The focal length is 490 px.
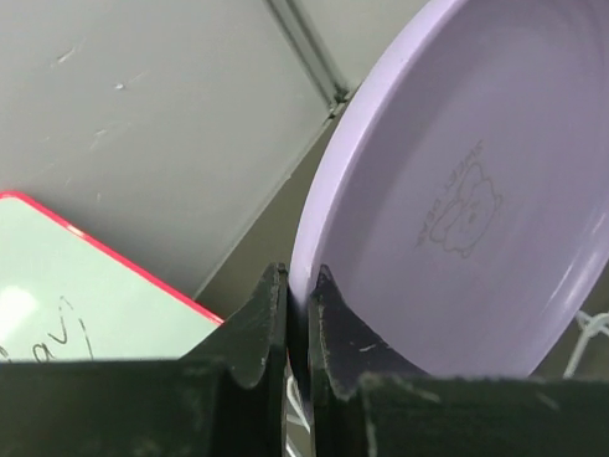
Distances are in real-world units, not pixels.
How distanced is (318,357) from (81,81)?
476mm

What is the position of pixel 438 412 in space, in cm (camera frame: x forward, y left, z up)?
(3.2, -0.9, -1.2)

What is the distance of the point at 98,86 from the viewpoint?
1.573 feet

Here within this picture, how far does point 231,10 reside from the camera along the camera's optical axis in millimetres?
550

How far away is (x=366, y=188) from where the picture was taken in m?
0.142

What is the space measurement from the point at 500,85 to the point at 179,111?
0.444m

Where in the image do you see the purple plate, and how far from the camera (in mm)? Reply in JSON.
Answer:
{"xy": [489, 162], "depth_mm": 180}

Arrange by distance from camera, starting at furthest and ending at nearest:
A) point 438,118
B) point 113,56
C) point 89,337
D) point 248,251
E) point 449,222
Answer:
1. point 248,251
2. point 113,56
3. point 89,337
4. point 449,222
5. point 438,118

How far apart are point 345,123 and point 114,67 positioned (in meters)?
0.445

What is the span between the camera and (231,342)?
87 mm

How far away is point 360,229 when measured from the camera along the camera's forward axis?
14.8 cm

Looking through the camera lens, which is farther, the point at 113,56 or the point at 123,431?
the point at 113,56

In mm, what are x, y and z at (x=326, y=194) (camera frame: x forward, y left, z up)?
(111, -5, 8)

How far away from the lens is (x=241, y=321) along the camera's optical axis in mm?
98

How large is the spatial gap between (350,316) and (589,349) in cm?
29.6

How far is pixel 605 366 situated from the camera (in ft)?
1.037

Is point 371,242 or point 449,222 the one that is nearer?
point 371,242

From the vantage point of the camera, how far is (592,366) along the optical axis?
32.0 cm
